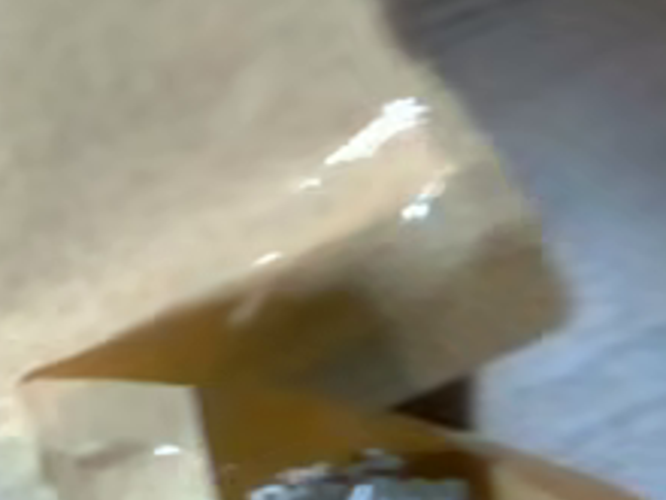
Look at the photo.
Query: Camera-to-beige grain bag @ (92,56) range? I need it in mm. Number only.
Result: 208
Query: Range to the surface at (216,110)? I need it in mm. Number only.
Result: 216
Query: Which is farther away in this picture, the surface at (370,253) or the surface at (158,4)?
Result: surface at (370,253)
